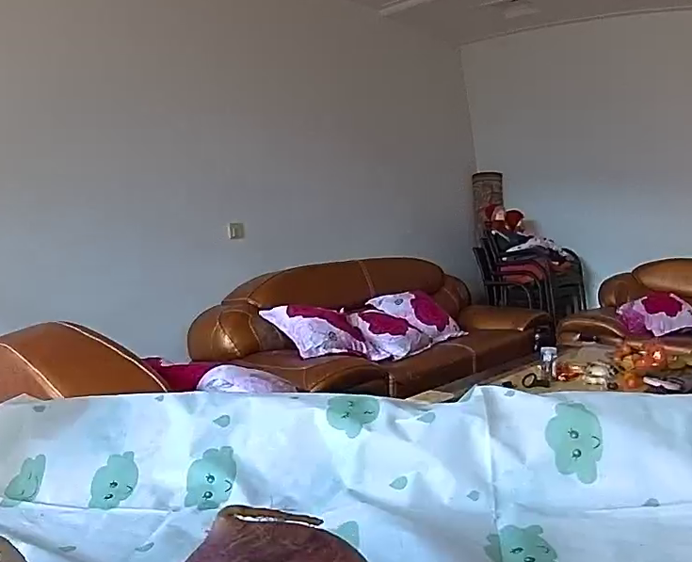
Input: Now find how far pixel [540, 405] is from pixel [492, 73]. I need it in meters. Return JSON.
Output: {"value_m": 4.88}
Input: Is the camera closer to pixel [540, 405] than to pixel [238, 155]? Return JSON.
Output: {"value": true}
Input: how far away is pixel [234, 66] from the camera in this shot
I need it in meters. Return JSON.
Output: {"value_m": 3.24}
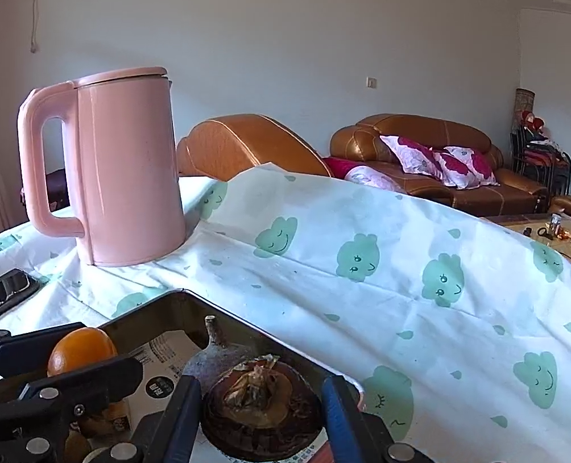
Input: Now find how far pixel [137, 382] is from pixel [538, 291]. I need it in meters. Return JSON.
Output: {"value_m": 0.35}
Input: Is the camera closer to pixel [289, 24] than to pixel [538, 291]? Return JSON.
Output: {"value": false}
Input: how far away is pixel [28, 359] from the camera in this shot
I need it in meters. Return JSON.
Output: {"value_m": 0.12}
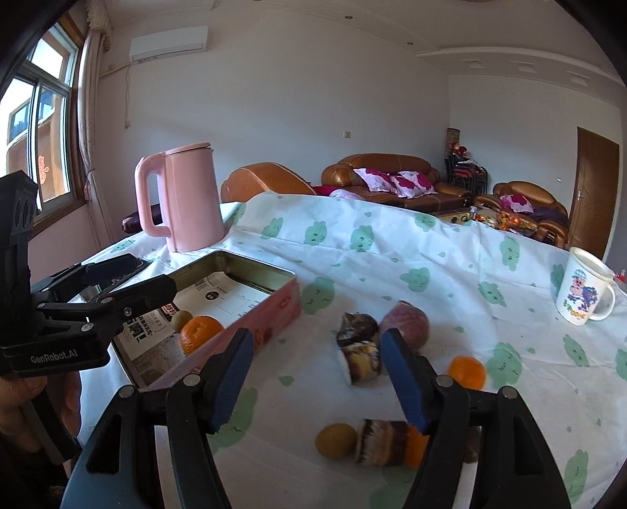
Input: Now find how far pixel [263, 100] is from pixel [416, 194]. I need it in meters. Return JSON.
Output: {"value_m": 2.03}
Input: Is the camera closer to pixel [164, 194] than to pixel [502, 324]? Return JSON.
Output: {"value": false}
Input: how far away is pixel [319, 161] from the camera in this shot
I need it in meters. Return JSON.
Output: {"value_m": 2.67}
